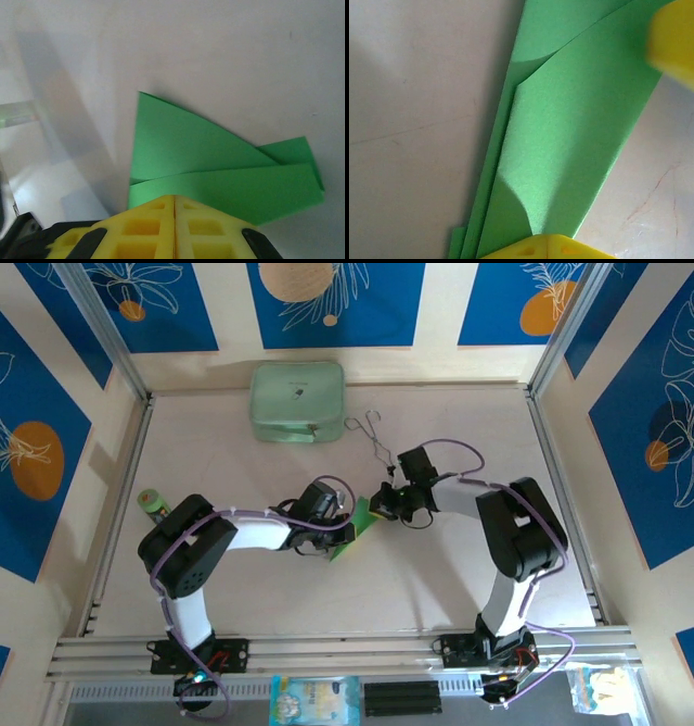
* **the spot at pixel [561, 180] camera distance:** 9.3 centimetres
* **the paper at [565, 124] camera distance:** 9.1 centimetres
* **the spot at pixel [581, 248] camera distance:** 7.8 centimetres
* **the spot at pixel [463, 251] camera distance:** 7.8 centimetres
